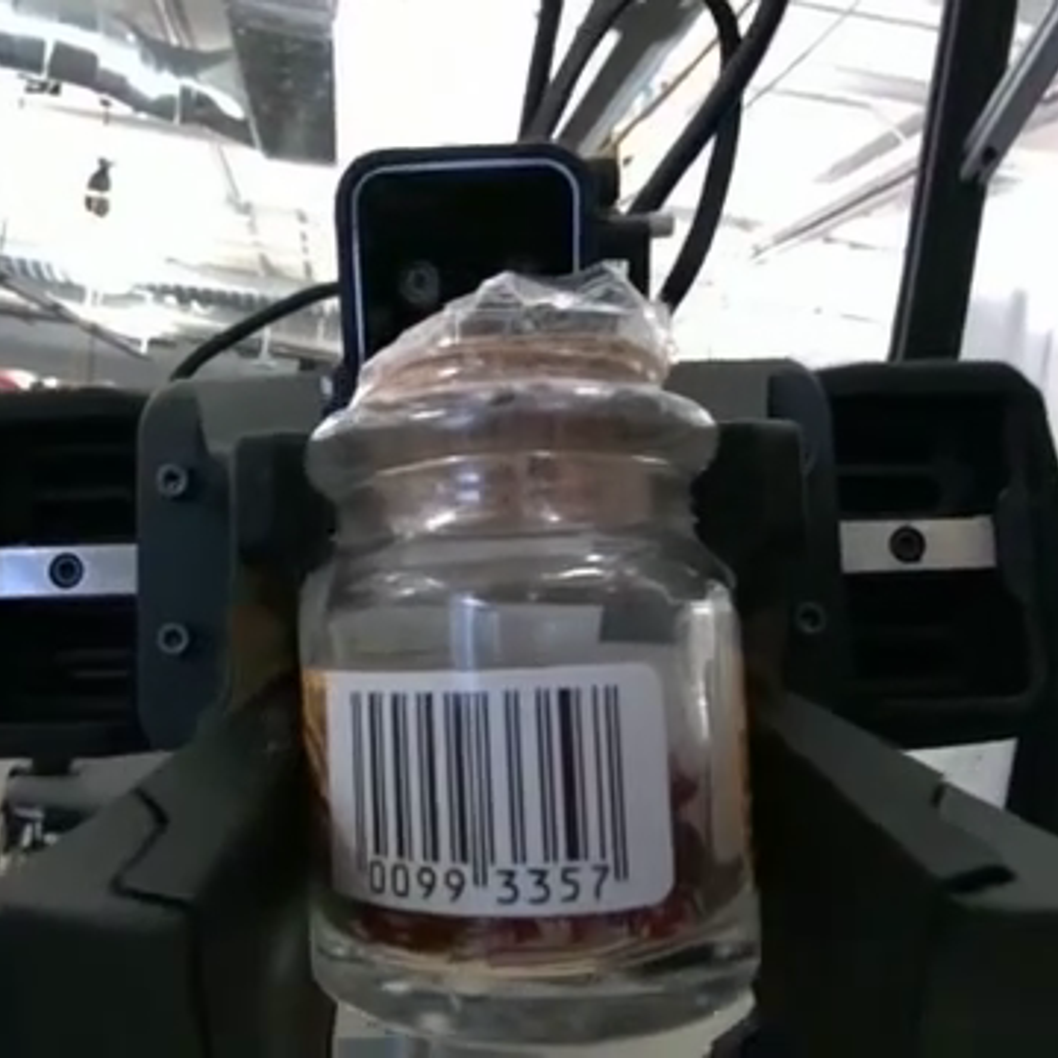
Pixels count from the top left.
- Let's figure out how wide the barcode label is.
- 2 centimetres
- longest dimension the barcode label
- About 3 centimetres.
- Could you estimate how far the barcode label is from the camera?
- 7 centimetres or so.
